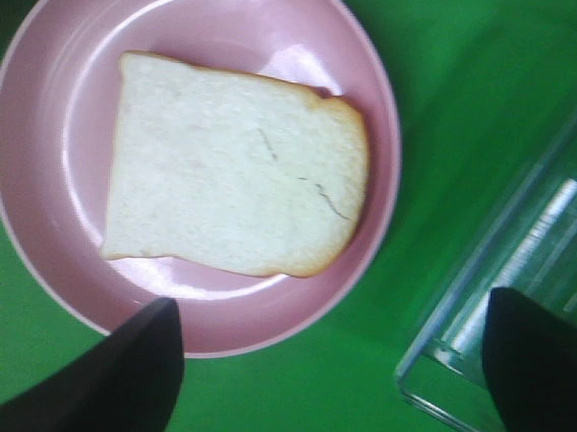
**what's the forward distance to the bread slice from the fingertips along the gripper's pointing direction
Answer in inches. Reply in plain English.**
5.5 in forward.

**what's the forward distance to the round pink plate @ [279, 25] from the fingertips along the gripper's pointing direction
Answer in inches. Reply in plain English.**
6.5 in forward.

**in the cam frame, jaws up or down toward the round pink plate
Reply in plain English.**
Up, toward the round pink plate.

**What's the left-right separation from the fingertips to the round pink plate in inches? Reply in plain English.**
Roughly 0.8 in to the left for the round pink plate.

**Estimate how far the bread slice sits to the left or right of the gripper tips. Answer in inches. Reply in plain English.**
It comes to 1.6 in to the left.

